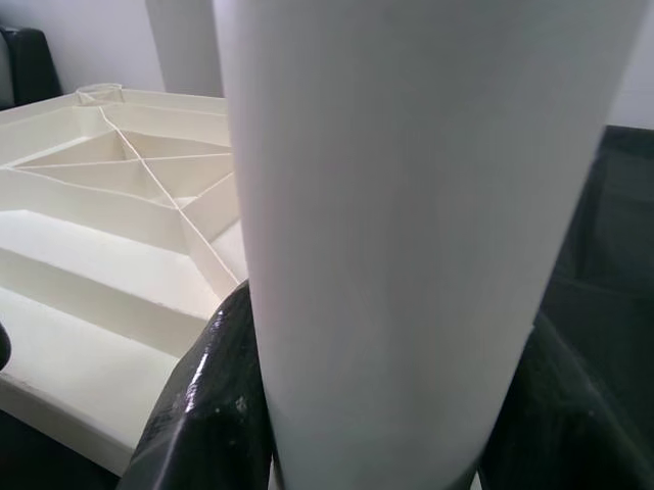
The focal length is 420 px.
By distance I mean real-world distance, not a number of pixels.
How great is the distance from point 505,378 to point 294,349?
1.15 inches

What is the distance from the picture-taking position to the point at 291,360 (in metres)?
0.056

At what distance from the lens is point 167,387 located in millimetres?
60

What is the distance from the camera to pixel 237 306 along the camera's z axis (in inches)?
2.67

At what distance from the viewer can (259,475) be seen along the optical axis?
6.0 cm

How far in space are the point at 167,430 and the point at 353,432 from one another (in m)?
0.025

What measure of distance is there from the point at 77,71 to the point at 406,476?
39.13 inches

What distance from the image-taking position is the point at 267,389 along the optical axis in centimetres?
6.2

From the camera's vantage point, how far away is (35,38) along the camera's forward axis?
796mm

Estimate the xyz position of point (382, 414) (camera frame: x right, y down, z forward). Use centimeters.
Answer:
(0.7, 2.3, 5.4)

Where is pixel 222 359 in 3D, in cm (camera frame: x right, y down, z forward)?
(-1.5, 1.7, 5.9)

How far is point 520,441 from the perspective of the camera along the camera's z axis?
58 mm

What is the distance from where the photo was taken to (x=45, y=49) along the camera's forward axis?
81.2 centimetres

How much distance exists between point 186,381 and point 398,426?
0.097 ft

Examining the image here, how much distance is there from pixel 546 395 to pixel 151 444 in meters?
0.053

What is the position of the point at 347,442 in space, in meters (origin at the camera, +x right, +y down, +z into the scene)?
(0.003, 0.028, 0.057)

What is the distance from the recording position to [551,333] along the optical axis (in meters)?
0.061

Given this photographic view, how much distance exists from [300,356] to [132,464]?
2.6cm
